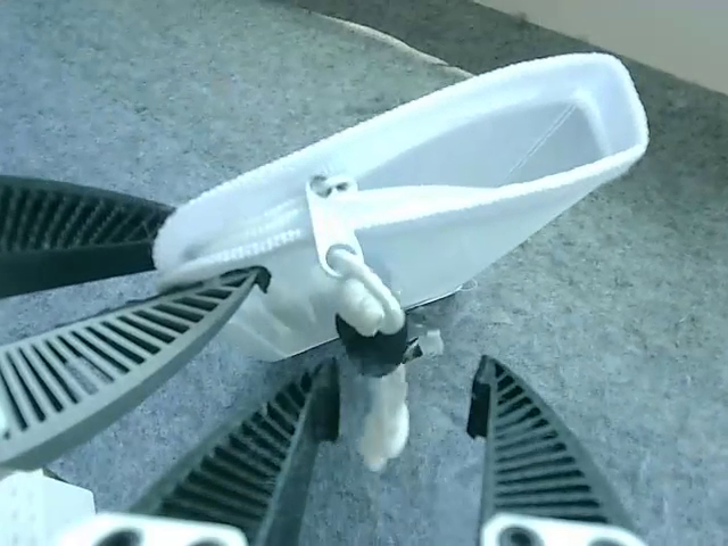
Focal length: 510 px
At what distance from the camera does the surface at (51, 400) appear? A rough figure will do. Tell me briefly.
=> The estimated depth of the surface at (51, 400) from the camera is 106 mm.
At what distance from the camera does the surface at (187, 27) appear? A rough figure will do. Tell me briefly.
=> The estimated depth of the surface at (187, 27) from the camera is 478 mm.
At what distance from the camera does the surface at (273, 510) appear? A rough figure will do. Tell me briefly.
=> The estimated depth of the surface at (273, 510) from the camera is 84 mm.
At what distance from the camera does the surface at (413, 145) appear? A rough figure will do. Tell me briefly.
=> The estimated depth of the surface at (413, 145) from the camera is 127 mm.
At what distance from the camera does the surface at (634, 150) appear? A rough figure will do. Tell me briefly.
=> The estimated depth of the surface at (634, 150) from the camera is 125 mm.
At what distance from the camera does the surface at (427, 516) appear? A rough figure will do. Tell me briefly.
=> The estimated depth of the surface at (427, 516) from the camera is 257 mm.
